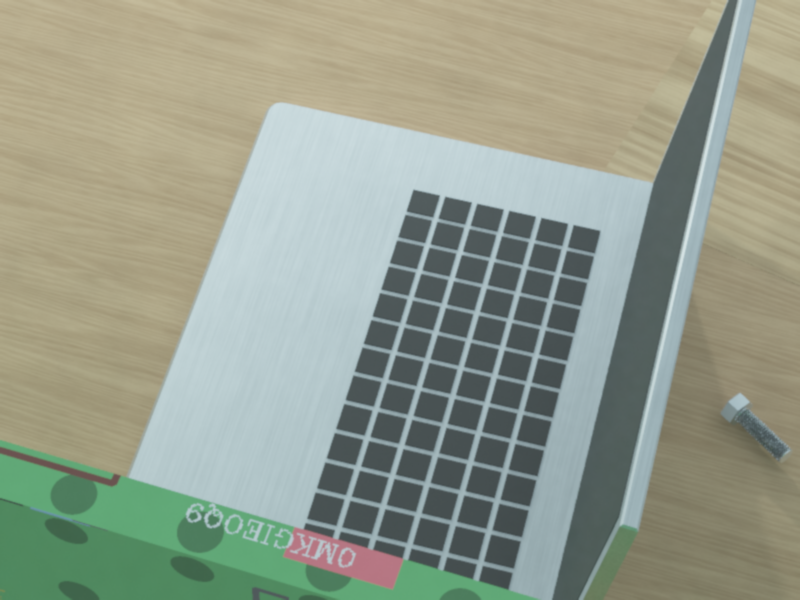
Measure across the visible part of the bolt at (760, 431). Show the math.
True size ≈ 4.5 cm
Opposite edges: (727, 401), (789, 456)
Size in the image = √((789 - 727)² + (456 - 401)²) = 83 px
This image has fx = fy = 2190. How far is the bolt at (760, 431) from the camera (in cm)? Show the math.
Distance = focal length · true size / size in the image = 2190 · 4.5 / 83 = 118.7 cm
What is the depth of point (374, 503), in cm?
114.9
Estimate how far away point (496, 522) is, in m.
1.14
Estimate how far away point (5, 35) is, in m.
1.34
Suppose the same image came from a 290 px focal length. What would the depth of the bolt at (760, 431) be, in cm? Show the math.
Distance = focal length · true size / size in the image = 290 · 4.5 / 83 = 15.7 cm
